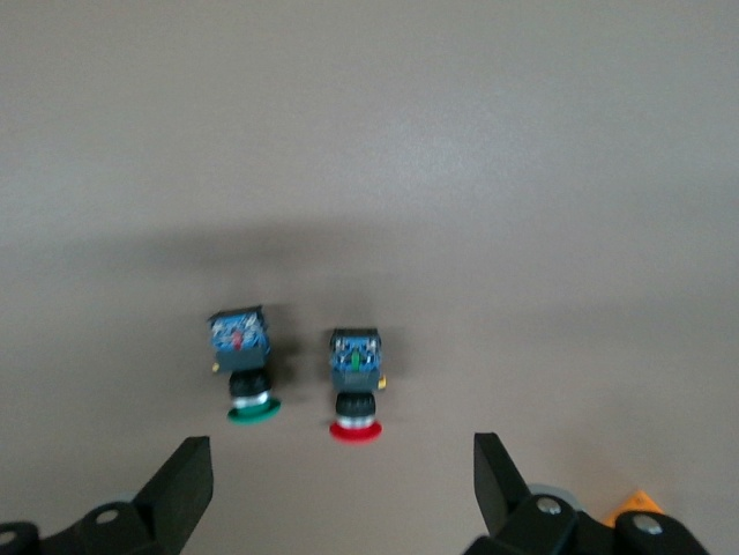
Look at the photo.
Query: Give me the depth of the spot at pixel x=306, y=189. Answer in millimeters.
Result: 314
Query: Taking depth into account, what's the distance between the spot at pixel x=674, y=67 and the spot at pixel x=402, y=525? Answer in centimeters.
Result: 39.8
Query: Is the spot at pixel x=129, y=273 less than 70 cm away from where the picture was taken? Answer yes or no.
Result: Yes.
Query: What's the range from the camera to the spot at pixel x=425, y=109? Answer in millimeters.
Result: 307
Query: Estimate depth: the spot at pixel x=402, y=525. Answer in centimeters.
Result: 36.3
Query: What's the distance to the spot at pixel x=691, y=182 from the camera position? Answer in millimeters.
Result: 320
